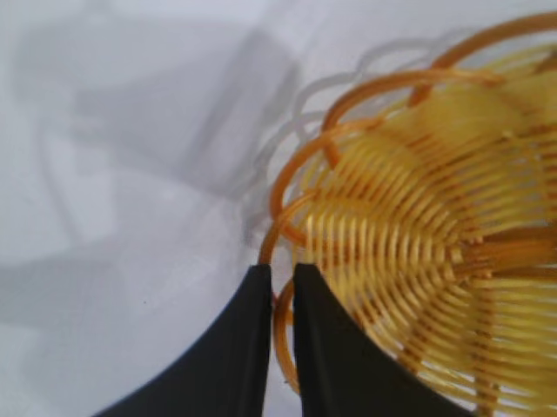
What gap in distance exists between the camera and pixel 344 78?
16.6 cm

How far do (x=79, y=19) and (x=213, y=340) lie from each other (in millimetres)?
130

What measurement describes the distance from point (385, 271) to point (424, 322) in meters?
0.019

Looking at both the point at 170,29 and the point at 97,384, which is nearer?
the point at 170,29

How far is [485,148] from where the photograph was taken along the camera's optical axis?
0.401 feet

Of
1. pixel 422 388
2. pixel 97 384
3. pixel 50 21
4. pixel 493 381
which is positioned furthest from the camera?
pixel 97 384

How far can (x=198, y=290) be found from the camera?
7.28 inches

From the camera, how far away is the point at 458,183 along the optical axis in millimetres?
127

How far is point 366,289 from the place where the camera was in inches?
5.30

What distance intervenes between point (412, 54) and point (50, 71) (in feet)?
0.427

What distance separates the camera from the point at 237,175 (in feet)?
0.570

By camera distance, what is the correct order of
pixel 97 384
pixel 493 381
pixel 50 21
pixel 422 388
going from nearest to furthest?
pixel 422 388 → pixel 493 381 → pixel 50 21 → pixel 97 384

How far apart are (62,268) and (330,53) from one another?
133 millimetres

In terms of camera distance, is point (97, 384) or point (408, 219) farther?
point (97, 384)

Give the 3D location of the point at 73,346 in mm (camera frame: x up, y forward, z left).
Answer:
(-62, 189, 88)

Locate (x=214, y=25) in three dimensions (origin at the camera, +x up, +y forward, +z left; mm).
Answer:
(61, 160, 25)

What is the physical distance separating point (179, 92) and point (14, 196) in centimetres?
7.5

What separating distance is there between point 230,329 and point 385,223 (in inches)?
2.50

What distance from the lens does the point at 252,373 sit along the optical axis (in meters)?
0.074

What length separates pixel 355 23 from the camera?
0.162 m

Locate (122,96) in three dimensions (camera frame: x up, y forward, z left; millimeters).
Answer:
(37, 165, 59)

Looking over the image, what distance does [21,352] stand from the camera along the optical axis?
0.618 ft

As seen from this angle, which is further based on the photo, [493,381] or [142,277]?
[142,277]
